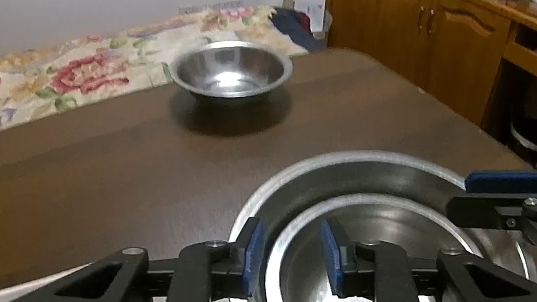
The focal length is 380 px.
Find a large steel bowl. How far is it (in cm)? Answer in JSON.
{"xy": [382, 196], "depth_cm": 23.7}
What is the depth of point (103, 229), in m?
0.26
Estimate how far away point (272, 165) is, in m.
0.33
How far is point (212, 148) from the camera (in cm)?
34.7
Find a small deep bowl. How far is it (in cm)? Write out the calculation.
Location: (226, 71)
Endpoints: (170, 72), (291, 72)
Span in the image = 291 − 170 = 121 px
Real span ≈ 13.2 cm
Distance from the camera = focal length × real span / span in the image = 380 × 13.2 / 121 = 41.5 cm
